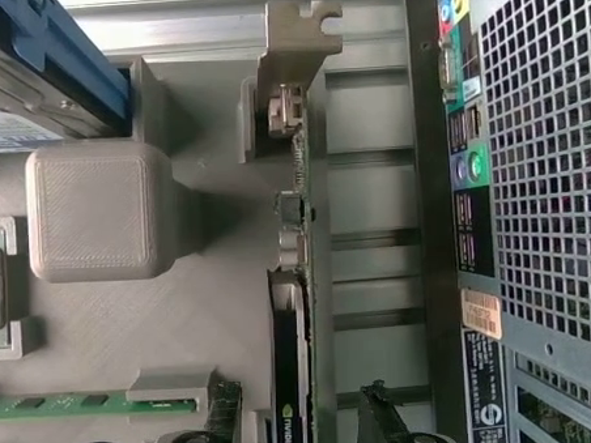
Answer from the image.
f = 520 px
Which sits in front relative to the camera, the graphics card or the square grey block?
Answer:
It's the square grey block.
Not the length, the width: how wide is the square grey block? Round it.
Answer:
0.03m or so.
